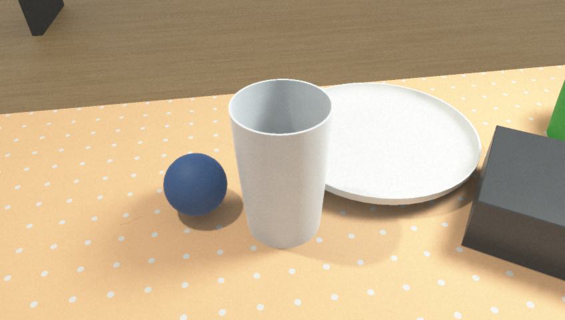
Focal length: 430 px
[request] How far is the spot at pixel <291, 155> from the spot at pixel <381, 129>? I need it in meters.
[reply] 0.221 metres
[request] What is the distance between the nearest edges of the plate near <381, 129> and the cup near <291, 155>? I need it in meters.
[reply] 0.007 metres
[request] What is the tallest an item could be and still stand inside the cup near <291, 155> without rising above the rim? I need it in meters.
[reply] 0.117 metres
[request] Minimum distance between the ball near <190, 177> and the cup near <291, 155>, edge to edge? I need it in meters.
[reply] 0.018 metres
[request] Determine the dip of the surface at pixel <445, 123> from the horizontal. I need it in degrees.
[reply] 29°
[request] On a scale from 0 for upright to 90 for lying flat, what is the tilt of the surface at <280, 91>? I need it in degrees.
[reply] 1°
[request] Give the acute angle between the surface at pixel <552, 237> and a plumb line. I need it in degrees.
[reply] 0°
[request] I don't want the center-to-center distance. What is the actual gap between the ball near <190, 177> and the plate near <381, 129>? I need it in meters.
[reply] 0.067 metres
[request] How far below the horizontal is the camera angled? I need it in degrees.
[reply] 39°
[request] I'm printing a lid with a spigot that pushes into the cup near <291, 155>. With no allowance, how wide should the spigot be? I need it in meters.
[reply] 0.074 metres
